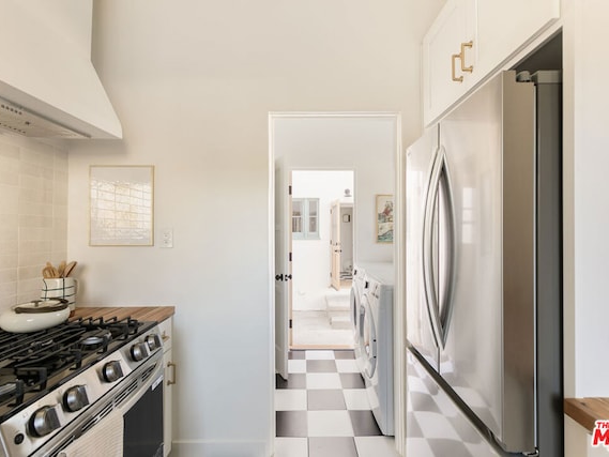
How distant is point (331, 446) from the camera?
6.93 ft

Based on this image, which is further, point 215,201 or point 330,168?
point 330,168

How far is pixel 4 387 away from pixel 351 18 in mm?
2225

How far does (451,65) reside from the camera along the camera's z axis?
153 centimetres

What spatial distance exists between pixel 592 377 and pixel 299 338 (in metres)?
3.68

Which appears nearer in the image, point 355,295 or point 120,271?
point 120,271

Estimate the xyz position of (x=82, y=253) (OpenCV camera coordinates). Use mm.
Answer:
(-1391, 155, 2051)

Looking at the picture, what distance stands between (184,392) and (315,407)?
105cm

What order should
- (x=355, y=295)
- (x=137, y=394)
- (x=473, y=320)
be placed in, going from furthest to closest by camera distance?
(x=355, y=295) → (x=137, y=394) → (x=473, y=320)

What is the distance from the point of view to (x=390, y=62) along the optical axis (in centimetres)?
201

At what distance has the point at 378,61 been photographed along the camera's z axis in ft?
6.60

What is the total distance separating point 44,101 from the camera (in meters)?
1.25

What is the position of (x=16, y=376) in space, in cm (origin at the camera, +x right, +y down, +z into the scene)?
(-90, 46, 101)

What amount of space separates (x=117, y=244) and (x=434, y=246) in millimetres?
1846

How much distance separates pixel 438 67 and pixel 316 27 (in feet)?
2.43

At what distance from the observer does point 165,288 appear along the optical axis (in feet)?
6.73

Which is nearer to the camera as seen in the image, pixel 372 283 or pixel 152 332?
pixel 152 332

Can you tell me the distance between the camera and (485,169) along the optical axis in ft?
3.08

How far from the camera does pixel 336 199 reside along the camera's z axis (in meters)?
6.41

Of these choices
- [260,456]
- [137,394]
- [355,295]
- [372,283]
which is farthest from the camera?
[355,295]

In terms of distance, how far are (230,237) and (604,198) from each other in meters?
1.74

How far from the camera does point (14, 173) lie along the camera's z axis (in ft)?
5.49

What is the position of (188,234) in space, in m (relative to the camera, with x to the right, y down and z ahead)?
(-0.73, 0.04, 2.06)
